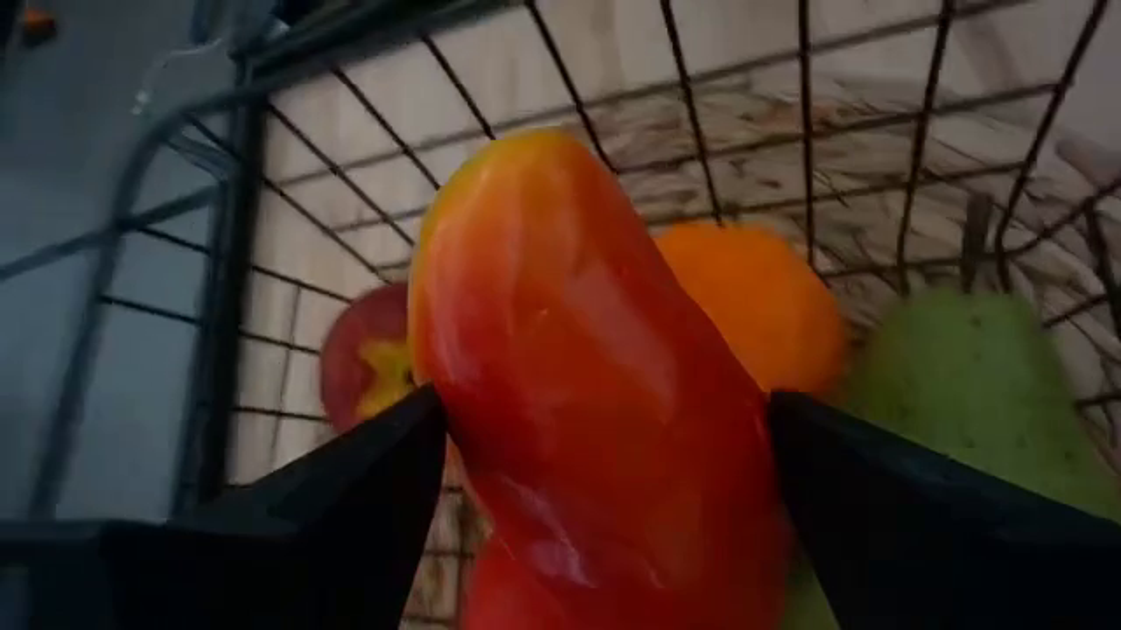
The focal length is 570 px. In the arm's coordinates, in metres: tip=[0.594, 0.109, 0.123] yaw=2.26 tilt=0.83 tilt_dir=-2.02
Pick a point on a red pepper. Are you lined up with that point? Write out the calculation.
Red pepper: pixel (587, 378)
Spot straight below the gripper: (617, 419)
Gap right in the picture ≈ 0.002 m
Gap up in the picture ≈ 0.002 m
Picture right, in the arm's axes = (cos(yaw), sin(yaw)) = (cos(2.26), sin(2.26)) = (-0.636, 0.772)
Picture up, in the arm's axes = (-sin(yaw), cos(yaw)) = (-0.772, -0.636)
Move = gap right * picture right + gap up * picture up = 0.002 * (-0.636, 0.772) + 0.002 * (-0.772, -0.636) = (-0.003, 0.000) m
New position = tip + move = (0.594, 0.109) + (-0.003, 0.000) = (0.591, 0.109) m
Distance to move = sqrt((-0.003)^2 + 0.000^2) = 0.003 m
Lined up (within 0.02 m)? 0.003 < 0.02, so yes
